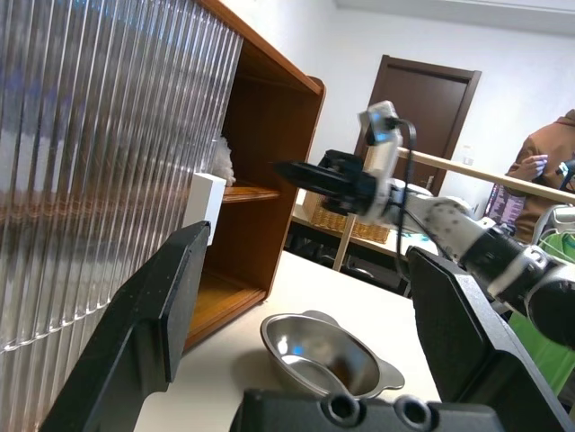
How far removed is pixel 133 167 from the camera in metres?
0.216

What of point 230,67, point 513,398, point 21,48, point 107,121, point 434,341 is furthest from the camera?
point 230,67

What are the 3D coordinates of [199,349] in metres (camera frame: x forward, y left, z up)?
(0.376, 0.094, -0.141)

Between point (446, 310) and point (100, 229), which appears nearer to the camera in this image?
point (446, 310)

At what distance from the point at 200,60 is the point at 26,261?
0.160 metres

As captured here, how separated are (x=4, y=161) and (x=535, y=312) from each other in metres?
0.412

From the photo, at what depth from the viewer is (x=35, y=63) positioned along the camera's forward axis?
0.487 feet

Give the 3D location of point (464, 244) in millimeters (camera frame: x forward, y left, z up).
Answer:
(373, -187, -29)

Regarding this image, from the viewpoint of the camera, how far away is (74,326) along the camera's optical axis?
21.0cm

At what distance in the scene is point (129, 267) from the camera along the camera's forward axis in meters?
0.239

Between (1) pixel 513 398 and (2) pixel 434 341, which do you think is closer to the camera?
(1) pixel 513 398

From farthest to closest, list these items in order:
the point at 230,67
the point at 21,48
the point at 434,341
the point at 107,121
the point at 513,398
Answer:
the point at 230,67 > the point at 107,121 > the point at 21,48 > the point at 434,341 > the point at 513,398

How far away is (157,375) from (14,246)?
136 millimetres

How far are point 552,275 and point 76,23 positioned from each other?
408mm

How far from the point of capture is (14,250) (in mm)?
167

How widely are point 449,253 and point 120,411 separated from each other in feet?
1.250

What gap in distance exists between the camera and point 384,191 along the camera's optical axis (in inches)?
15.02

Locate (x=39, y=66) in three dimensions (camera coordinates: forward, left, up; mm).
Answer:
(150, 106, 65)

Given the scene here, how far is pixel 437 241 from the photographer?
1.291 ft

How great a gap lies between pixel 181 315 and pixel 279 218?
0.402 m

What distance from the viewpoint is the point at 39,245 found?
177 millimetres

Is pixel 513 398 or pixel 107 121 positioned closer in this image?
pixel 513 398

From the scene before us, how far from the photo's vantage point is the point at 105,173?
0.199 metres
